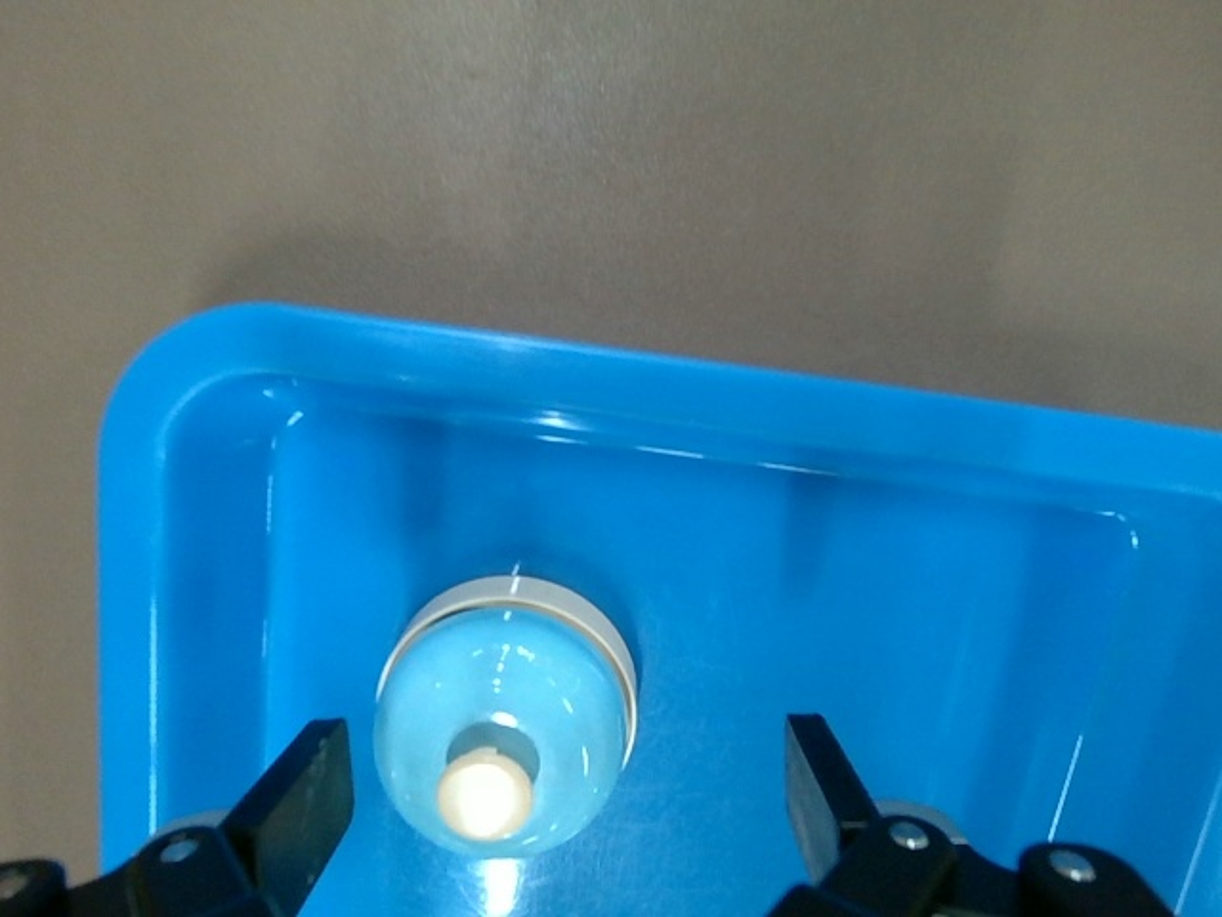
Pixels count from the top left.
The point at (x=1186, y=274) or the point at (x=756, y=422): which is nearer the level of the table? the point at (x=1186, y=274)
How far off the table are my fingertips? ~3.1 centimetres
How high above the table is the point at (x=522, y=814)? ~4.7 centimetres
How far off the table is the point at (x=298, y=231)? ~0.0 centimetres
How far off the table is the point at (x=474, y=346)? ~3.2 centimetres
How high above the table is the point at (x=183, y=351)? ~3.3 centimetres
